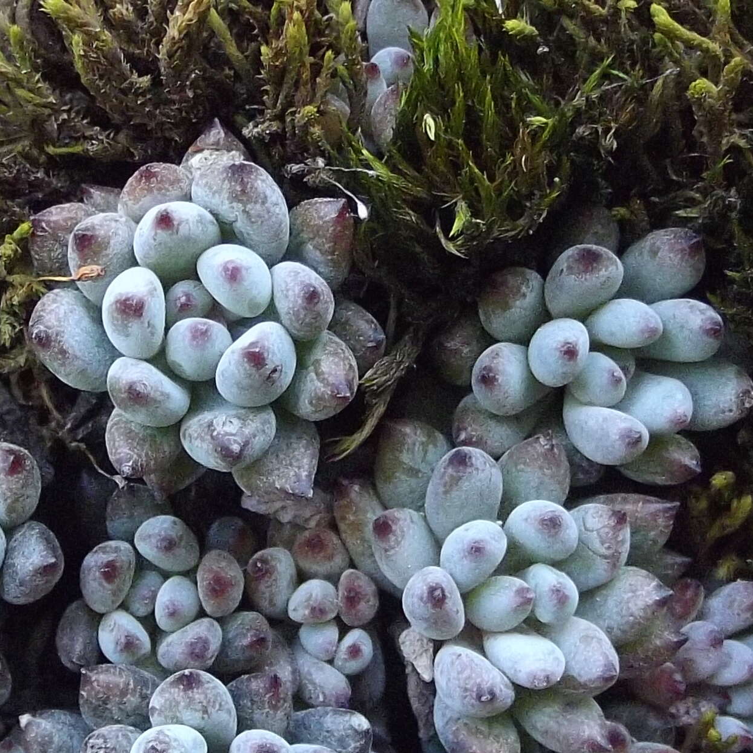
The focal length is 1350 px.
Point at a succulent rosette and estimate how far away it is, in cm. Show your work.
Pixel: (203, 317)
Edges: (98, 191), (311, 489)
Size in pixels = √((311 - 98)² + (489 - 191)²) = 366 px
True size ≈ 2.1 cm
Distance from the camera = focal length · true size / size in pixels = 1350 · 2.1 / 366 = 7.7 cm
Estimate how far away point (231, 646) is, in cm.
8.2
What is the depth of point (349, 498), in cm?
8.4
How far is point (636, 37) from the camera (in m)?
0.082
